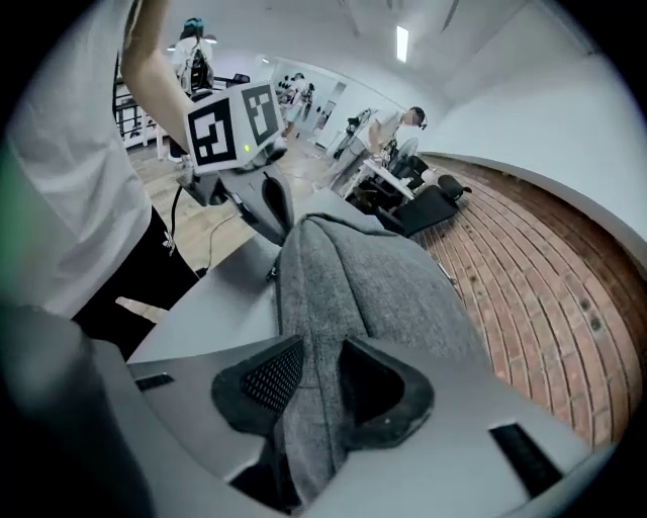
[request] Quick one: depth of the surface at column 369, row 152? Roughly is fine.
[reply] 146 cm.
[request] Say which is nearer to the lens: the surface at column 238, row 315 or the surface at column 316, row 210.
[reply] The surface at column 238, row 315.
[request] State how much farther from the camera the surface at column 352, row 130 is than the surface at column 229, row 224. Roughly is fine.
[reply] 26 cm.
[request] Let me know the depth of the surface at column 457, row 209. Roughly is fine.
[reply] 83 cm.
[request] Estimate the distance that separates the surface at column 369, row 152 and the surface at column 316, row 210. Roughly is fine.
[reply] 159 cm.
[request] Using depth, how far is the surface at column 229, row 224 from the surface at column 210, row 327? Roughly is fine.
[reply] 121 cm.
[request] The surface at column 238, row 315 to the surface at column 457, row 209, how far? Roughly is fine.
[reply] 129 cm.
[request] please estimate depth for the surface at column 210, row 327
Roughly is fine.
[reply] 16 cm.
